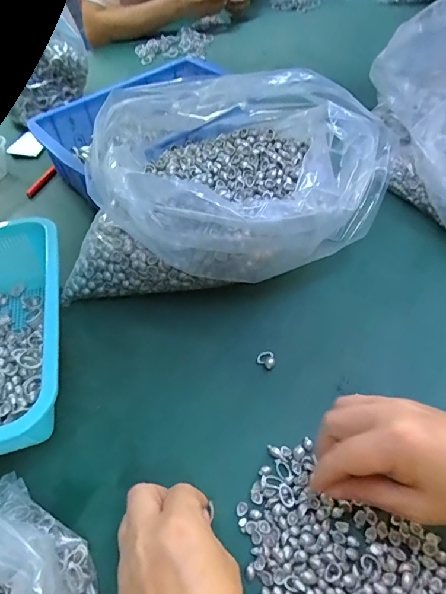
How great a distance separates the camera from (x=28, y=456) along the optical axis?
1.198ft

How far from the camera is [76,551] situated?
302 mm

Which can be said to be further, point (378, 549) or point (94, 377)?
point (94, 377)

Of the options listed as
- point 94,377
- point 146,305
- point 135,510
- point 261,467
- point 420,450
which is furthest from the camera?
point 146,305

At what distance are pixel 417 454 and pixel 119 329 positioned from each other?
308 mm

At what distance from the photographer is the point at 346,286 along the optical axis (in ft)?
1.49

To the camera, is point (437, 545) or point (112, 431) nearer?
point (437, 545)

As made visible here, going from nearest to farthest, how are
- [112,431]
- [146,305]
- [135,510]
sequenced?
[135,510]
[112,431]
[146,305]

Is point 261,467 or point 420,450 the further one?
point 261,467

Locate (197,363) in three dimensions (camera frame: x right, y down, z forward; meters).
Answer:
(-0.024, 0.063, 0.409)

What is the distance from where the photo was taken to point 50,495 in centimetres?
34.2

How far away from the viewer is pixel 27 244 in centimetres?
48.6

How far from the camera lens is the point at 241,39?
99.4 centimetres

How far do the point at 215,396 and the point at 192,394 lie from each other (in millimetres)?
22

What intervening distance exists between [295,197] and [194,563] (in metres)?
0.31

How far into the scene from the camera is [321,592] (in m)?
0.28

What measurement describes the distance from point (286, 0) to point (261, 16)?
0.288 feet

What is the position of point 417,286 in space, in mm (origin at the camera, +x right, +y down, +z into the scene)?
(205, -12, 451)

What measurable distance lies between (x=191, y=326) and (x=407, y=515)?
0.25 m

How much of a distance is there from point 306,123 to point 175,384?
0.31 m

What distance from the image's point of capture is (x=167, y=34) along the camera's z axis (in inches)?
39.68

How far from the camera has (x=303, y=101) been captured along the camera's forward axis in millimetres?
434

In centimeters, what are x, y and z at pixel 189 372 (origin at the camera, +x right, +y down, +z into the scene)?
(-3.2, 7.2, 40.6)
